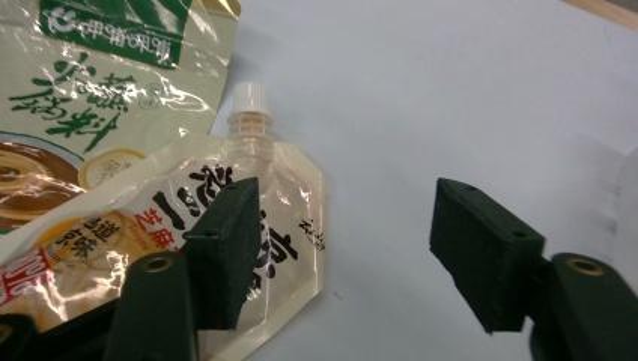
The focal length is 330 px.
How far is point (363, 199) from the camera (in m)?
0.162
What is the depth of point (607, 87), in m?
0.230
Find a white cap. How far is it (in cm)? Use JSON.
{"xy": [252, 97], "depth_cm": 18.0}
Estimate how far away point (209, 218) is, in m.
0.075
